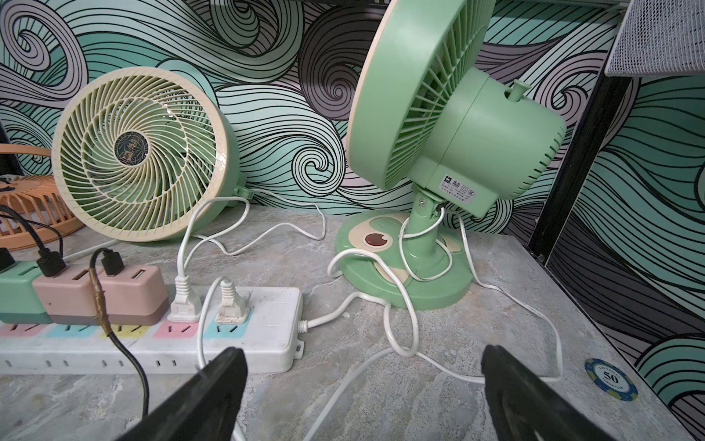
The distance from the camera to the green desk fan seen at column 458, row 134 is 0.256 m.
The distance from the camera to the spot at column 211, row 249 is 0.417 m.
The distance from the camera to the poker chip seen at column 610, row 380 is 0.259 m.
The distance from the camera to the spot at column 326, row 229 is 0.511 m.
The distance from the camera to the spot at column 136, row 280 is 0.217 m.
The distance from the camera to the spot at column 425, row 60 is 0.191 m.
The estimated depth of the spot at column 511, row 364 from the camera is 0.080 m.
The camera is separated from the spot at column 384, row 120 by 0.216 m.
